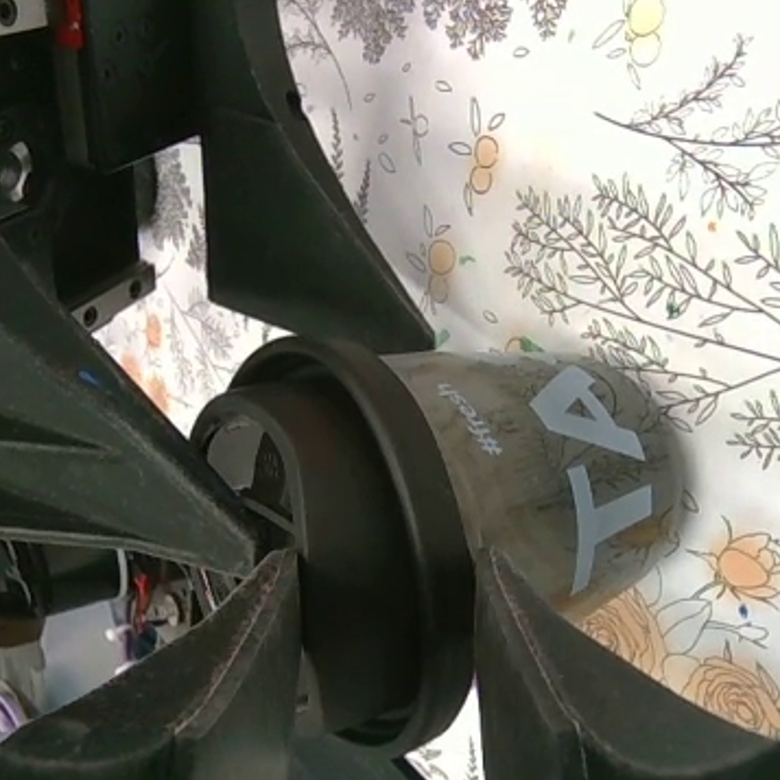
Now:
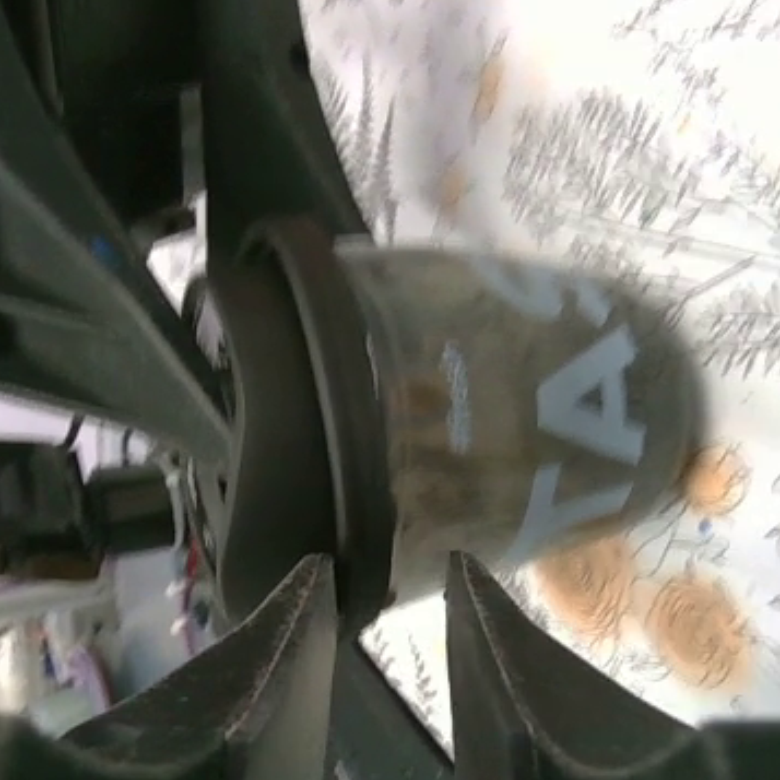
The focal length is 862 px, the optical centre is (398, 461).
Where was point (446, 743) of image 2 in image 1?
out of view
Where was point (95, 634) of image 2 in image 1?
[16, 673]
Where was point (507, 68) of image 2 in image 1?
[507, 145]
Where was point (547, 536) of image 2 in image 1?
moved
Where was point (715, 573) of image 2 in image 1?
[756, 655]
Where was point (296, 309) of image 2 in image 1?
moved
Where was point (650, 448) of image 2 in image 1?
moved
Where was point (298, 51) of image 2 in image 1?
moved
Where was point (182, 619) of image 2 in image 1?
[126, 663]
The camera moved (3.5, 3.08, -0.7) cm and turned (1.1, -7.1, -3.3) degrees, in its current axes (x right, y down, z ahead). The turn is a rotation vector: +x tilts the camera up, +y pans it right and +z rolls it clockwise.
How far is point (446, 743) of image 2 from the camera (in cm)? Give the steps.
Same point in image 1: out of view, so can't triangulate
Depth by eye: about 32.5 cm
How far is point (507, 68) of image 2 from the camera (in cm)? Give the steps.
Same point in image 1: (507, 145)
Lens distortion: small
Without the rotation = (507, 145) rotated by (-1.1, 7.1, 3.3) degrees = (635, 166)
Disparity in x = 635 - 507 = 128 px
Pixels from centre = 635 - 398 = 237 px
Depth = (focal length * move right - pixels from centre * move ahead) / disparity = (862 * 3.5 - 237 * (-0.7)) / 128 = (3017 - (-165.9)) / 128 = 3182.9 / 128 = 24.9 cm
